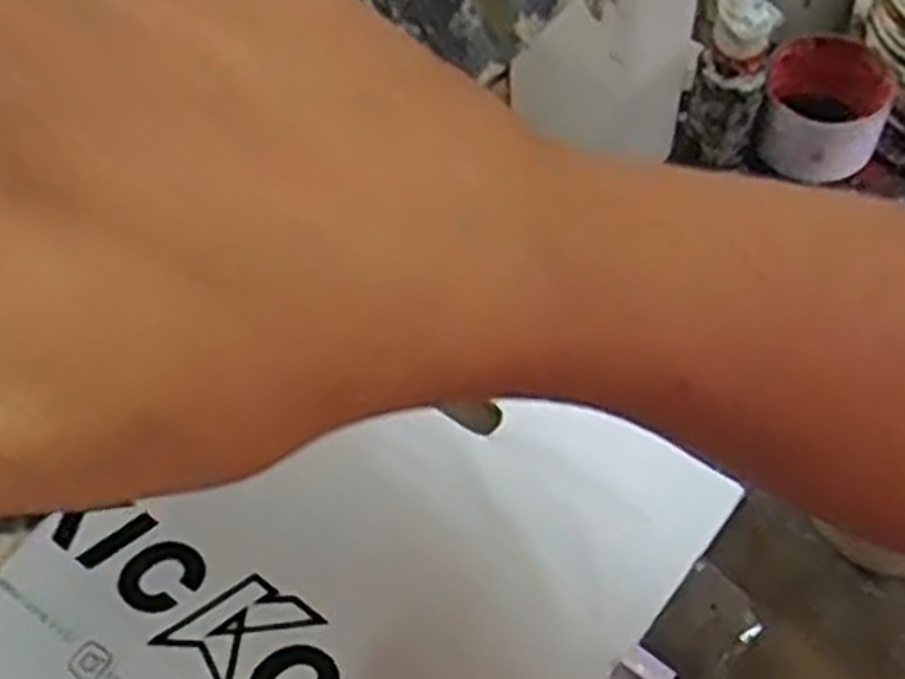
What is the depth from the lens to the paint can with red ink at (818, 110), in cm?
65.7
